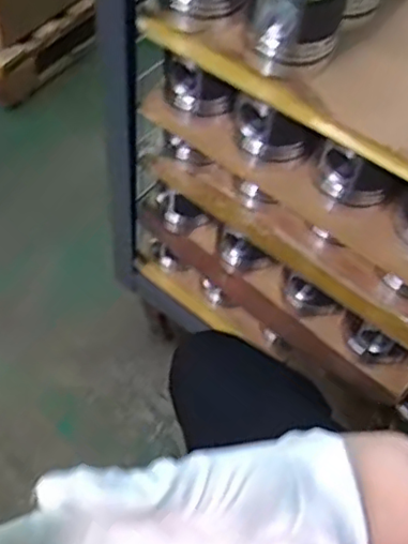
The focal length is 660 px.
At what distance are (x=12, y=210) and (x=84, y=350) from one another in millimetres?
512

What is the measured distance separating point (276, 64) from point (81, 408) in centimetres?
72.7

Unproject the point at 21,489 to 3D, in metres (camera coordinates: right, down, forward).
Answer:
(-0.296, 0.355, 1.063)

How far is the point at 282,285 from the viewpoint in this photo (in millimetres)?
948

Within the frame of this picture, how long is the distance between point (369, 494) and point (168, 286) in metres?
0.819

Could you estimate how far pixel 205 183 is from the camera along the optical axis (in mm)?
906

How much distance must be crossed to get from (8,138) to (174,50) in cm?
93.4

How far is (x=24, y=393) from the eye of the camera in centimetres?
116.4

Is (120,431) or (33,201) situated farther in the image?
(33,201)

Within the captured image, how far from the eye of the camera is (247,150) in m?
0.757

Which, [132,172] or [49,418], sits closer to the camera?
[132,172]

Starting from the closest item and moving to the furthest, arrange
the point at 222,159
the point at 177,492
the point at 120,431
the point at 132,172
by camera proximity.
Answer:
the point at 177,492, the point at 222,159, the point at 132,172, the point at 120,431

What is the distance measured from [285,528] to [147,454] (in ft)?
2.898

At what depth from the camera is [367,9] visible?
2.363 feet

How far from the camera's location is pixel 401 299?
812mm

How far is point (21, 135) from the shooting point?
1556 millimetres

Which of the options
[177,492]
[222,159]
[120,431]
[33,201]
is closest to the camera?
[177,492]

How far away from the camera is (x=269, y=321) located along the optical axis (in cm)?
97.0

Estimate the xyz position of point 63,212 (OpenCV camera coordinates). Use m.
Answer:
(-0.330, -0.139, 1.556)

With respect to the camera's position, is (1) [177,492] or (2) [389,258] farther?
(2) [389,258]

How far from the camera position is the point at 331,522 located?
0.285m

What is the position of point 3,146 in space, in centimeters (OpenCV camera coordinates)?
(-46.6, -29.2, 154.2)

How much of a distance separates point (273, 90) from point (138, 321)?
0.656 metres
